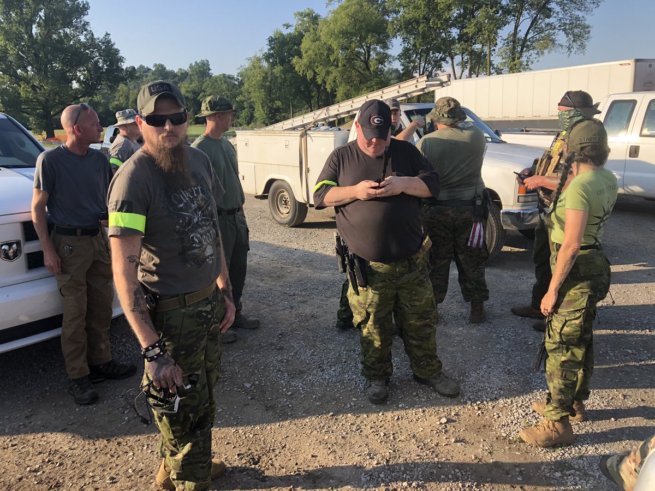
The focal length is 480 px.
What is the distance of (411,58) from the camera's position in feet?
140

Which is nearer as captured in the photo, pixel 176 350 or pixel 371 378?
pixel 176 350

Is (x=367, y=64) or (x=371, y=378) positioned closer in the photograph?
(x=371, y=378)

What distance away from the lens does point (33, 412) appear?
11.1 ft

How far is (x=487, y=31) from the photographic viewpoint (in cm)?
3331

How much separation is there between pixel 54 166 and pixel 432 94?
32.9m

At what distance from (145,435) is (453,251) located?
3.09m

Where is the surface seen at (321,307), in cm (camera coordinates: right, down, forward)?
(-7, 67, 509)

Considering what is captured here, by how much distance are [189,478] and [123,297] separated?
0.98m

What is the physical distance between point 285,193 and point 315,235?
1123 mm

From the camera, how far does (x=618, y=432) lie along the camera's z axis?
118 inches

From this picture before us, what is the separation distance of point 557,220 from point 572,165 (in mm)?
353

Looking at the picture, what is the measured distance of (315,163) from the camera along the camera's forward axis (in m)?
7.66

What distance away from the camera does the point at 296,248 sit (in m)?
7.38

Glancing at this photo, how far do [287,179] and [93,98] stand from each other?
51.8m

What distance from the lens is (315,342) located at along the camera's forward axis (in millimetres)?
4320

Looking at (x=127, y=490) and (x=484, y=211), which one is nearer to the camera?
(x=127, y=490)

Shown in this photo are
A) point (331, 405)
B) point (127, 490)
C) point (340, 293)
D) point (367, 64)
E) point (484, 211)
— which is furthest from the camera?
point (367, 64)

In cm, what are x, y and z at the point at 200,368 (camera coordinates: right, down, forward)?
(-62, 60, 234)

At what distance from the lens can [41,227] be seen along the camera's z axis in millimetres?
3338

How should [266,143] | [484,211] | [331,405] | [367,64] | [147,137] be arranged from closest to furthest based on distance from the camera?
1. [147,137]
2. [331,405]
3. [484,211]
4. [266,143]
5. [367,64]

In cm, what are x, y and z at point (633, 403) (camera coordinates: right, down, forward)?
(209, 109, 327)

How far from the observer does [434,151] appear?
14.5ft
